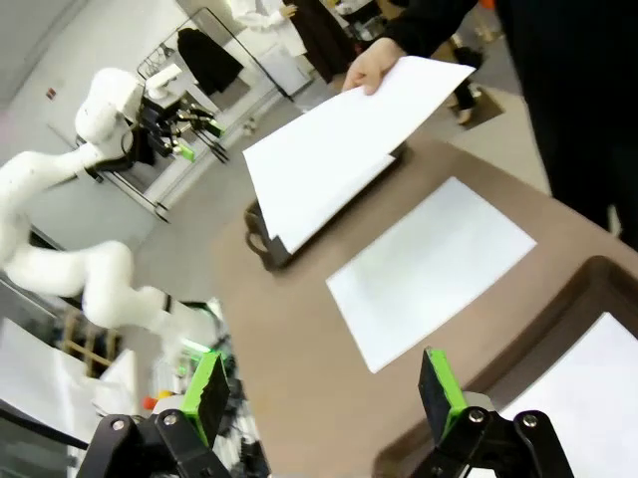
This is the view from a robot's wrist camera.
Which of these two is further from the camera: the spot at (474, 213), the spot at (164, 19)?
The spot at (164, 19).

Camera-to-spot at (155, 163) range?
170.4 inches.

Which of the spot at (150, 98) and the spot at (308, 417) is at the greater distance from the camera?
The spot at (150, 98).

does the camera sit more than 40 inches from the spot at (165, 70)
Write 1 for yes and 0 for no.
0

What is the direct line distance between the spot at (150, 98) and the spot at (474, 213)?
24.8 inches.

What's the length of the vector from the spot at (164, 19) to the spot at (165, 70)?
149.8 inches.

Checking: how far is the spot at (308, 417) from the spot at (397, 273)?
10.5 inches.

